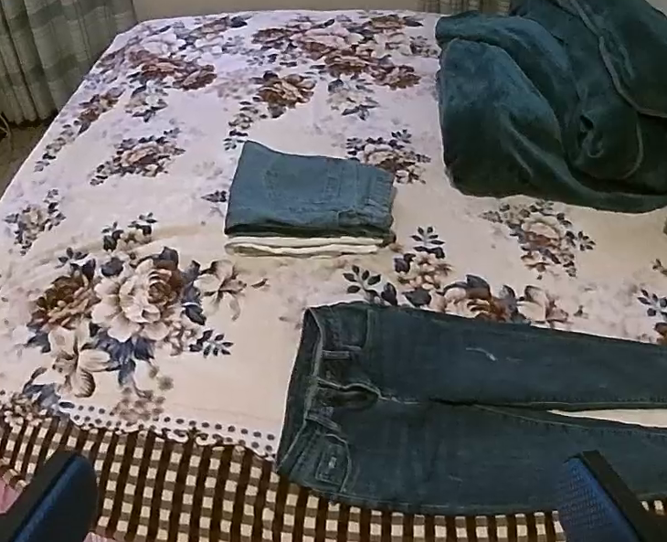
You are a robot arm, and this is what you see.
**What's the range from the camera to the spot at (598,184)? Answer in a sentence.**
The depth of the spot at (598,184) is 1066 millimeters.

**The spot at (158,197) and the spot at (31,339): which of them is farther from the lens? Answer in a sentence.**
As for the spot at (158,197) and the spot at (31,339), the farther away is the spot at (158,197).

**Work out which of the spot at (211,52) and the spot at (222,139) is closer to the camera. Answer in a sentence.**
Checking the spot at (211,52) against the spot at (222,139), the one with less depth is the spot at (222,139).

**What's the camera depth reading for the spot at (585,51)? Answer in a sentence.**
The camera sees the spot at (585,51) at a depth of 1073 millimeters.

**How far back from the lens is the spot at (390,217)? Answer in a sentence.**
The distance between the camera and the spot at (390,217) comes out to 982 millimeters.

